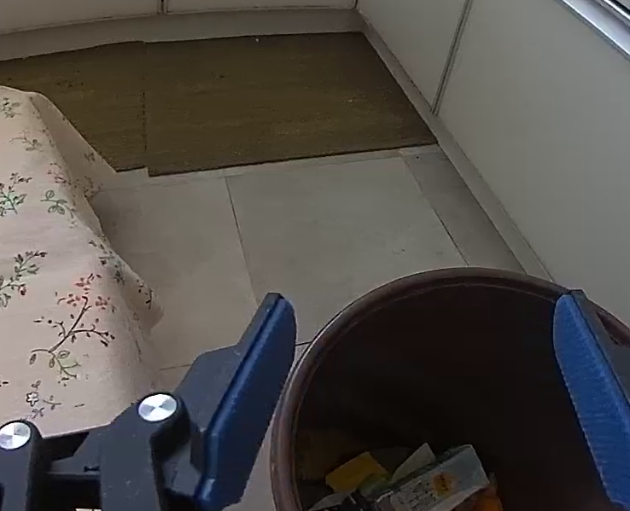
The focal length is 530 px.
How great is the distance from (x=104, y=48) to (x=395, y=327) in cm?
90.3

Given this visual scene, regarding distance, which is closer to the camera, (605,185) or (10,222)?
(10,222)

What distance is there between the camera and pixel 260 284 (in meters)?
0.673

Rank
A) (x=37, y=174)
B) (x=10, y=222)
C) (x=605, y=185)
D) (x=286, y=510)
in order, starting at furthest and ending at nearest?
(x=605, y=185) → (x=37, y=174) → (x=10, y=222) → (x=286, y=510)

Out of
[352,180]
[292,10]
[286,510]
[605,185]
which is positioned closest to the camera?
[286,510]

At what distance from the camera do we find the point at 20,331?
30.7cm

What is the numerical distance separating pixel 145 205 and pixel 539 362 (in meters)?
0.568

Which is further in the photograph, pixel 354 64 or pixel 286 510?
pixel 354 64

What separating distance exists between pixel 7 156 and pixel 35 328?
0.178 metres

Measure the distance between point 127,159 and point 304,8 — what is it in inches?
19.50

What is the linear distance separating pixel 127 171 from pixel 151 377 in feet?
1.592

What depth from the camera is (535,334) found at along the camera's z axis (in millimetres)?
356

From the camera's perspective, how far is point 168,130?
0.835 metres

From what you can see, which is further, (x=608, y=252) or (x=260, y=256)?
(x=260, y=256)

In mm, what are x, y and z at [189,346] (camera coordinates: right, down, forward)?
(-149, 109, 606)

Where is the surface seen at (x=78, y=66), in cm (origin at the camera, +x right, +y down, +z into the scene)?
(-48.3, -34.4, 91.8)

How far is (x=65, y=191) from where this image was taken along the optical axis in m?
0.399

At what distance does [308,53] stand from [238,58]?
148 millimetres

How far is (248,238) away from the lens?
71.5cm

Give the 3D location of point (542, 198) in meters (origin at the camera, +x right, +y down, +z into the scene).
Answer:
(0.269, -0.065, 0.582)

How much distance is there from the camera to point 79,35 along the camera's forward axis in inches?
35.80

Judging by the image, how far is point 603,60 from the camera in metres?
0.442

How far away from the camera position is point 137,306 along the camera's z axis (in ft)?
1.332
